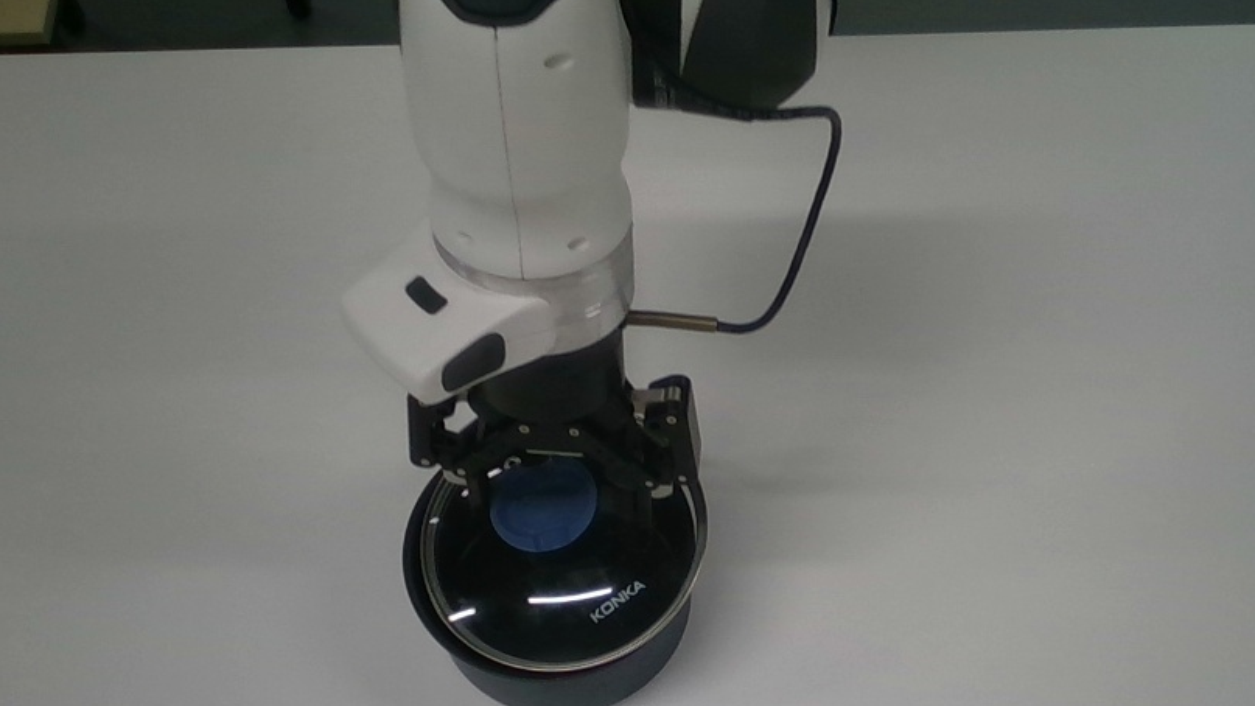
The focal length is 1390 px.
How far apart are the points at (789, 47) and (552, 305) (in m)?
0.149
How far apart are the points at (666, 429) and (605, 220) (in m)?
0.146
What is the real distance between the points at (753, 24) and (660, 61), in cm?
4.3
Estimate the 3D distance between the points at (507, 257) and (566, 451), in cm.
16.7
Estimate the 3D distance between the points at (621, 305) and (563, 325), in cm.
3.2
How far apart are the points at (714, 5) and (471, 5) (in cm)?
12.2
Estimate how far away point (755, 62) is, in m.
0.589
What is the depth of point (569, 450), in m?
0.723
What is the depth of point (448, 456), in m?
0.736
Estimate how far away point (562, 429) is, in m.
0.698
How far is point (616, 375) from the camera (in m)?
0.673
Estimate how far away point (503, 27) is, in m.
0.491
